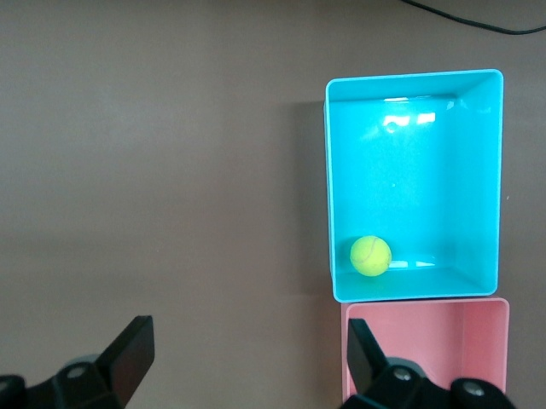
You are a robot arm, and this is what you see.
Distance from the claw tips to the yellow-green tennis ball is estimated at 15.6 in.
